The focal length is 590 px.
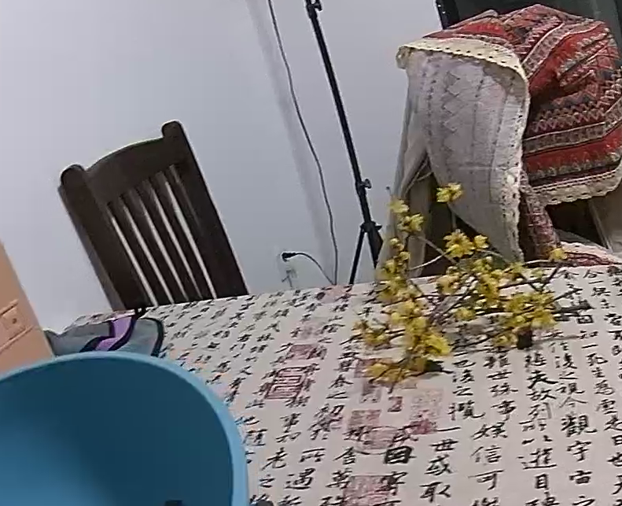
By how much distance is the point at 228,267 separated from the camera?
134.7 centimetres

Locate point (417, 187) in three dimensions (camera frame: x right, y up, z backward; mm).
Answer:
(238, 151, -1300)

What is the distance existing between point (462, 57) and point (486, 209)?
0.314m

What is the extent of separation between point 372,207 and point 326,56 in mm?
517

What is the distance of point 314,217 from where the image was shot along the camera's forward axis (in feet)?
6.593

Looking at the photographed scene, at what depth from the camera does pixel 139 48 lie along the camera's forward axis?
125.9cm

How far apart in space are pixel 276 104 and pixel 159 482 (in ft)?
6.146

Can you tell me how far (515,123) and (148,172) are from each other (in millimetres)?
727

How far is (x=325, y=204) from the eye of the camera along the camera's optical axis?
6.524 feet

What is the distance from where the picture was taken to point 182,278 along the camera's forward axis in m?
1.199

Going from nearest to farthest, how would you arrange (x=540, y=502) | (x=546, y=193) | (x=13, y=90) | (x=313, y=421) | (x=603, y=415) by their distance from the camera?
1. (x=540, y=502)
2. (x=603, y=415)
3. (x=313, y=421)
4. (x=13, y=90)
5. (x=546, y=193)

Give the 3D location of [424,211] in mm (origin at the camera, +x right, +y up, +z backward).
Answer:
(259, 101, -1329)

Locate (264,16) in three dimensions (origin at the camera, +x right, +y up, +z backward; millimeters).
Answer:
(-129, 810, -1881)

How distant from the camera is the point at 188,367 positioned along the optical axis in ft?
2.195

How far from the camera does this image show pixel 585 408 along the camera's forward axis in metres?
0.445

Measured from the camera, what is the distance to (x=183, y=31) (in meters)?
1.473

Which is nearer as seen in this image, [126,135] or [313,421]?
[313,421]

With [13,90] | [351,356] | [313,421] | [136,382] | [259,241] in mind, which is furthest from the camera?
[259,241]

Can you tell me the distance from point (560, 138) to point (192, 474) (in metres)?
1.084

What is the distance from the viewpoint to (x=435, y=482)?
16.00 inches

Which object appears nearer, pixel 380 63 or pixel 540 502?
pixel 540 502

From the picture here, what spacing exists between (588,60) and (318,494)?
1019mm
